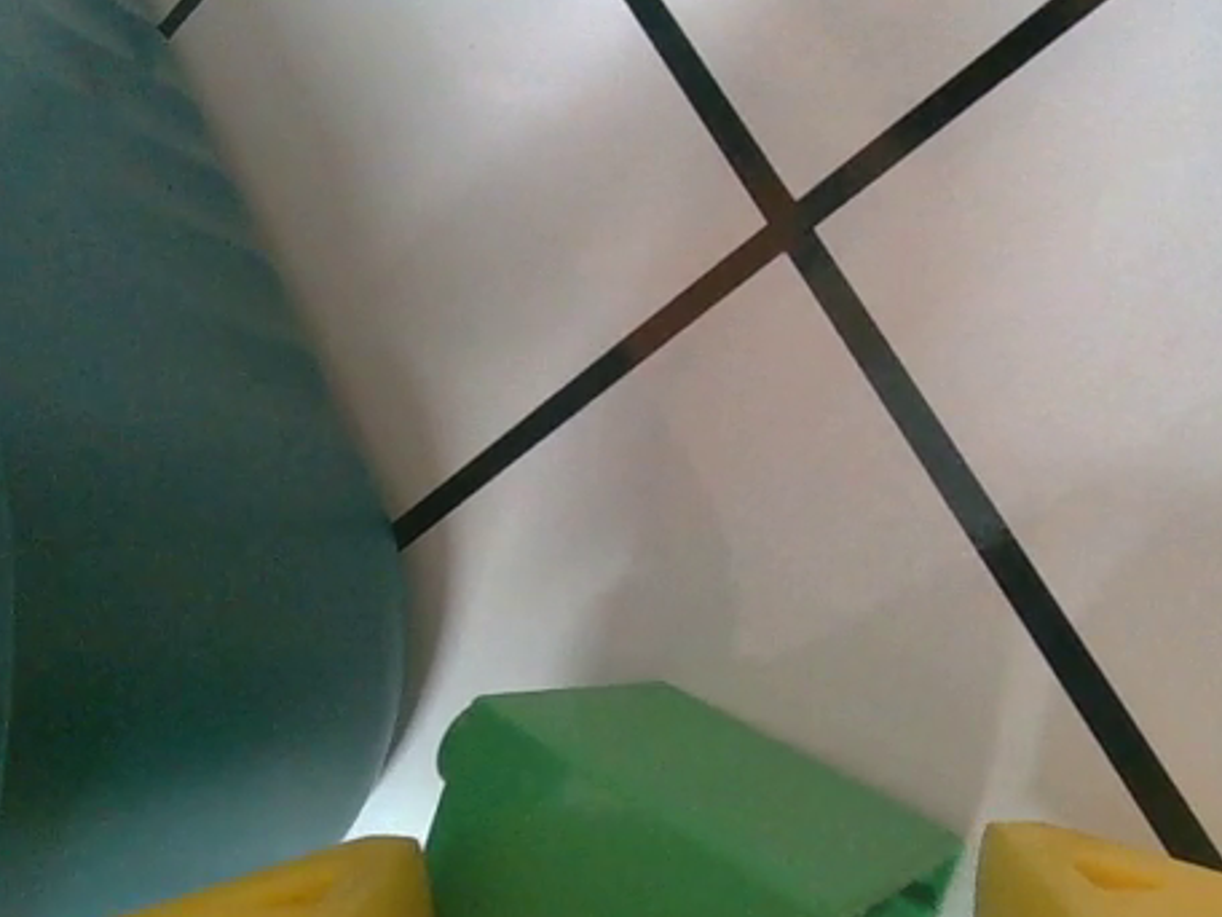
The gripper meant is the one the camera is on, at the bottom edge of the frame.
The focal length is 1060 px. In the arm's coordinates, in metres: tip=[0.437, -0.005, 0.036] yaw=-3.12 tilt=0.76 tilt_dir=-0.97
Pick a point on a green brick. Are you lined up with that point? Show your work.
Green brick: at (684, 915)
Going straight down, the gripper lands at: (697, 887)
Gap right in the image: about 0.005 m
Gap up in the image: about 0.001 m
Image right, in the arm's axes = (cos(yaw), sin(yaw)) = (cos(-3.12), sin(-3.12)) = (-1.000, -0.022)
Image up, in the arm's axes = (-sin(yaw), cos(yaw)) = (0.022, -1.000)
Move = gap right * image right + gap up * image up = 0.005 * (-1.000, -0.022) + 0.001 * (0.022, -1.000) = (-0.005, -0.001) m
New position = tip + move = (0.437, -0.005) + (-0.005, -0.001) = (0.432, -0.006) m
Distance to move = sqrt((-0.005)^2 + (-0.001)^2) = 0.005 m
Lined up (within 0.02 m)? 0.005 < 0.02, so yes
